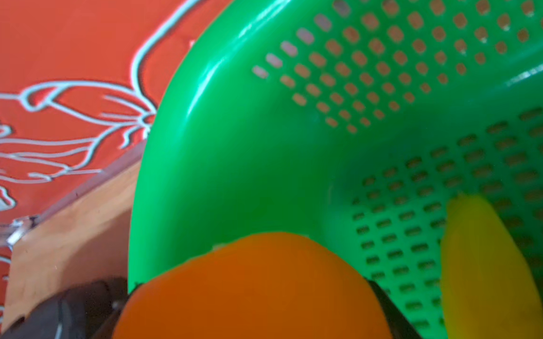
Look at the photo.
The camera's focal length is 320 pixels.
Looking through the camera, the banana at <486, 284> is about 4 inches away.
The camera is separated from point <129, 54> by 9 inches.
The distance from the camera to the green basket at <256, 136> is 5 inches.
Point <375, 144> sits deeper in the scene than point <487, 176>, by 1 inch.
The image puts point <179, 254> at a depth of 5 inches.
Along the camera's viewing axis, point <538, 29> is 4 inches out.
In this photo, of point <12, 196> and point <511, 223>, the one closer to the camera is point <511, 223>.
